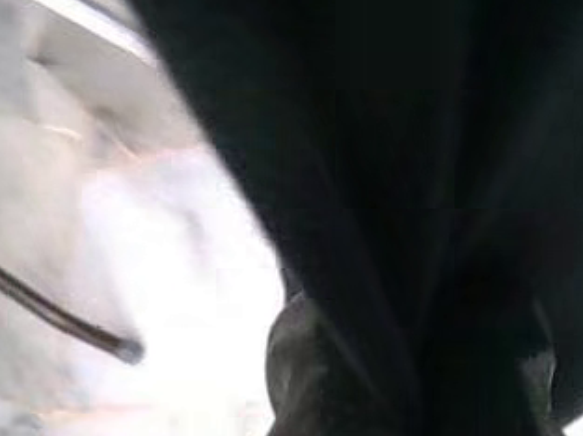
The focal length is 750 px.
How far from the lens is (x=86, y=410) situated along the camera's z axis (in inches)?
39.43

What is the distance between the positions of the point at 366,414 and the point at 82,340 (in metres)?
0.938

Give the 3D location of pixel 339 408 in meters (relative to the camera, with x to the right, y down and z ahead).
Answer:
(0.004, 0.017, 0.064)

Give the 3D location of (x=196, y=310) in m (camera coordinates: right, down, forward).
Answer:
(-0.113, 0.111, 0.896)

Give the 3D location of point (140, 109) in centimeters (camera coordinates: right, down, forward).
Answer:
(-18.0, -12.8, 92.6)

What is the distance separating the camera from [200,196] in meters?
0.886

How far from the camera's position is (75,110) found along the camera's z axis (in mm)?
980

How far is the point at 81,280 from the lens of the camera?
3.257 ft

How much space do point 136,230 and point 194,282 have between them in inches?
4.13

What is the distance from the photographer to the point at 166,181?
2.989 feet

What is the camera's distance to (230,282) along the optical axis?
2.851ft

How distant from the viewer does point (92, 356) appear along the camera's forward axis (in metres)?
0.991

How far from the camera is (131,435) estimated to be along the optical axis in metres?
0.961

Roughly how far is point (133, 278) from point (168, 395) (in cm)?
15.3

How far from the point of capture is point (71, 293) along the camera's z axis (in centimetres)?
100.5
